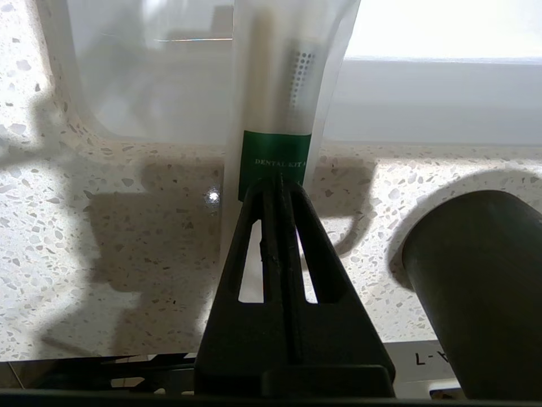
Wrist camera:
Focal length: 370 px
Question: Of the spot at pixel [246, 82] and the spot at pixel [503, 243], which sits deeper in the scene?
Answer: spot at pixel [503, 243]

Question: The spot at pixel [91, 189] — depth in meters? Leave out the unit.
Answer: 0.138

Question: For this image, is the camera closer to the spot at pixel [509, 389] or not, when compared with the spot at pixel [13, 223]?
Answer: Yep

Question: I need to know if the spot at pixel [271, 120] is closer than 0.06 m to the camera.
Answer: Nope

